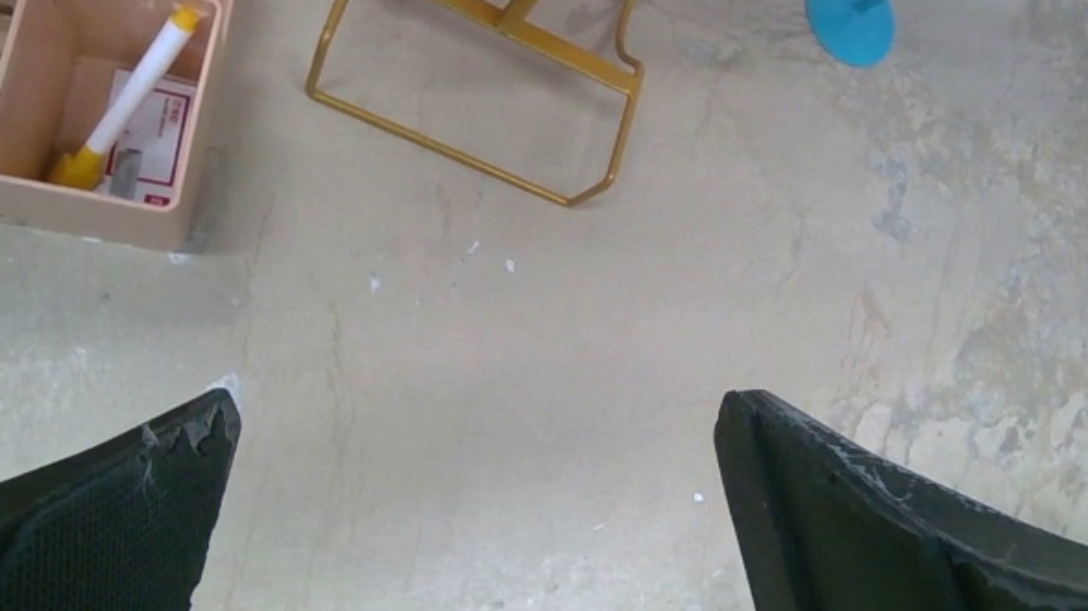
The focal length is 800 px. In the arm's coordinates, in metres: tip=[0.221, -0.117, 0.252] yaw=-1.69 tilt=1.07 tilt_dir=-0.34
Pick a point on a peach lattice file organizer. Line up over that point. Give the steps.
Peach lattice file organizer: at (36, 13)
Going straight down, the gripper lands at: (326, 418)
Gap right in the image ≈ -0.119 m
Gap up in the image ≈ 0.142 m
Image right, in the arm's axes = (cos(yaw), sin(yaw)) = (cos(-1.69), sin(-1.69)) = (-0.119, -0.993)
Image up, in the arm's axes = (-sin(yaw), cos(yaw)) = (0.993, -0.119)
Move = gap right × image right + gap up × image up = -0.119 × (-0.119, -0.993) + 0.142 × (0.993, -0.119) = (0.155, 0.101) m
New position = tip + move = (0.221, -0.117) + (0.155, 0.101) = (0.376, -0.016) m
Distance to move = √(0.155² + 0.101²) = 0.185 m
Lined up before moving (within 0.02 m)? 0.185 ≥ 0.02, so no
